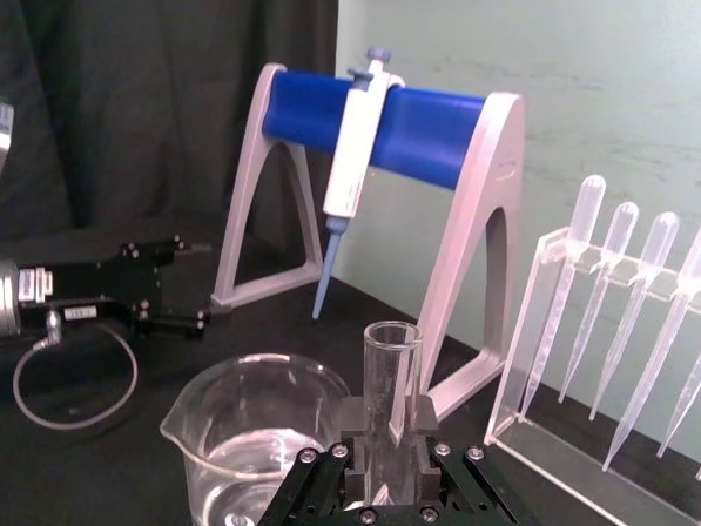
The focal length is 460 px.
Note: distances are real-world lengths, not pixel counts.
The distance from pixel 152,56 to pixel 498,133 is 0.61 m.
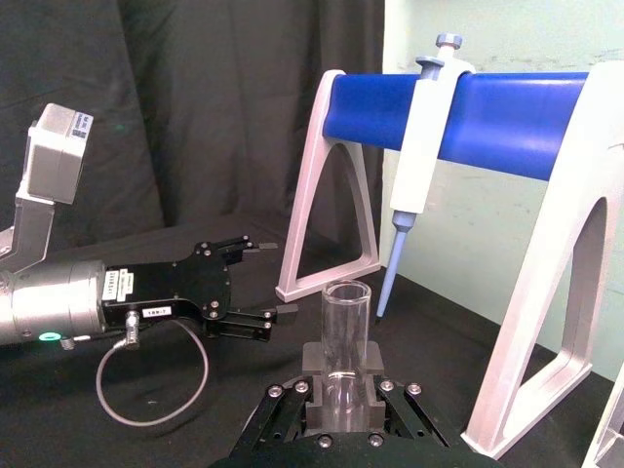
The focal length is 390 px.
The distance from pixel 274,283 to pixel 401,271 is 0.57 m.
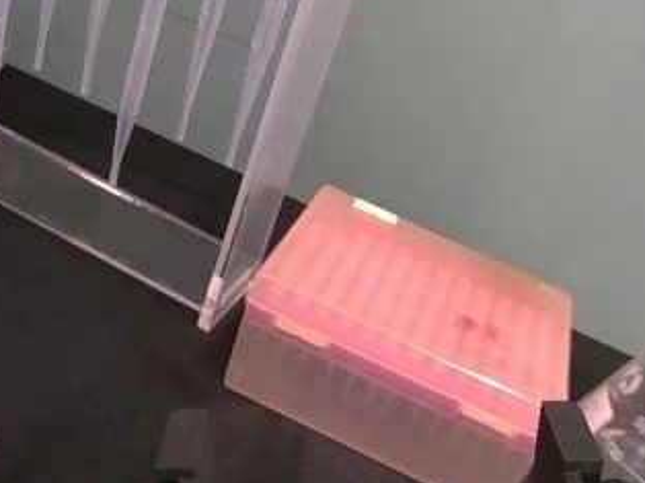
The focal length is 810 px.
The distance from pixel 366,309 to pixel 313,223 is 0.05 m.
